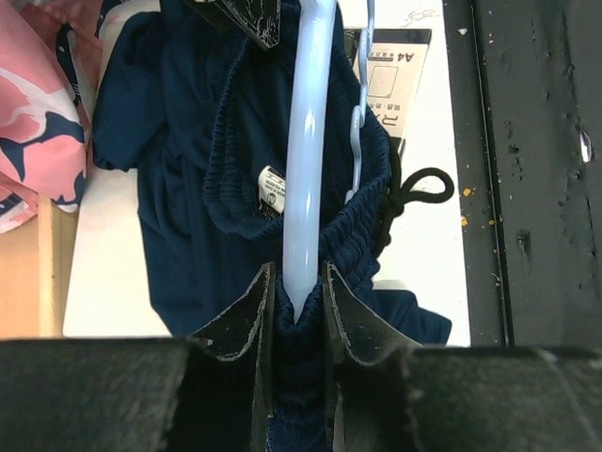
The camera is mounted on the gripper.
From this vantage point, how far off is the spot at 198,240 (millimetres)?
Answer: 281 mm from the camera.
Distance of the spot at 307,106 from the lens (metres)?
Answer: Close to 0.13 m.
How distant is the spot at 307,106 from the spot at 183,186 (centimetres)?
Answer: Just about 19 cm.
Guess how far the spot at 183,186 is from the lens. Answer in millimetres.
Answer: Roughly 297 mm.
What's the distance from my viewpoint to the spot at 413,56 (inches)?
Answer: Close to 12 in.
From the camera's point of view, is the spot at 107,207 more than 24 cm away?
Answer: yes
